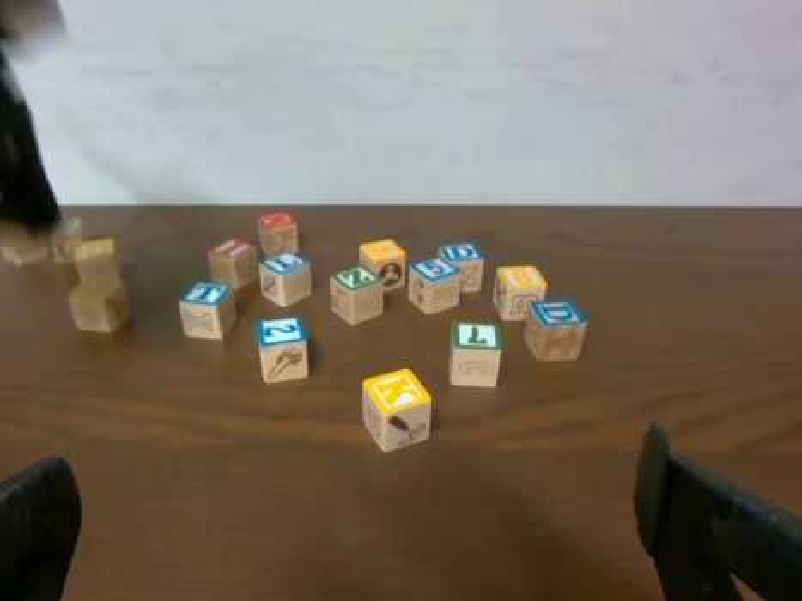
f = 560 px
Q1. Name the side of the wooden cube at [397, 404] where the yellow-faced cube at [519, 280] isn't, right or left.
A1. Left.

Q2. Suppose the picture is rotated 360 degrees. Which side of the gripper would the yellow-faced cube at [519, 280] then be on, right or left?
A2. Right.

